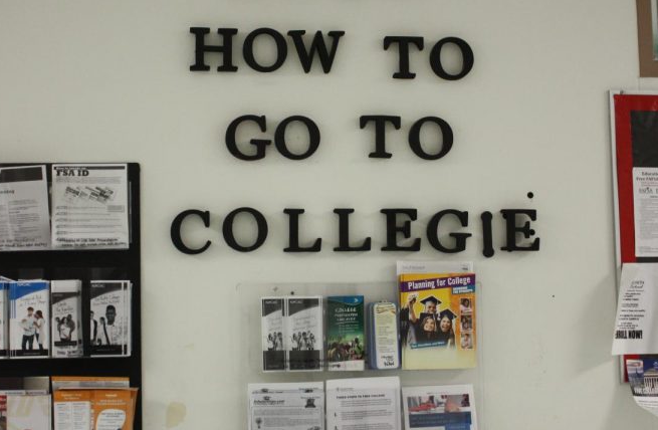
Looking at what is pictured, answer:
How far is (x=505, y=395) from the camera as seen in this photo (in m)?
2.25

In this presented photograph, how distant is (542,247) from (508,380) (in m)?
0.40

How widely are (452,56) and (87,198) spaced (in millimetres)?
1140

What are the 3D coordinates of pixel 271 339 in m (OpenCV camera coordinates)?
(-0.16, 0.35, 2.15)

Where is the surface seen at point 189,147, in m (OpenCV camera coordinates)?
(-0.40, -0.20, 2.20)

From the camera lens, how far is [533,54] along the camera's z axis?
230 centimetres

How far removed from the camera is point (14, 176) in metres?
2.14

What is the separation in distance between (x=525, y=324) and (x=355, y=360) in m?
0.52

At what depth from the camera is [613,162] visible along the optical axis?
2.30m

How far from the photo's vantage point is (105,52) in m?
2.20

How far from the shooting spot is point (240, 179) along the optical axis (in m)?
2.21

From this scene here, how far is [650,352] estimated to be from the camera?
7.49ft

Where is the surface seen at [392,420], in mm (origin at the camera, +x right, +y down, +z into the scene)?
(178, 578, 2171)

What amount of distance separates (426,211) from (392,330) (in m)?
0.36

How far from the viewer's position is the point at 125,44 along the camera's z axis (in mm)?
2204

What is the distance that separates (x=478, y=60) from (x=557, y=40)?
0.83ft

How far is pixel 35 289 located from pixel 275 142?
783 mm

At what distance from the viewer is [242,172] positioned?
221 centimetres
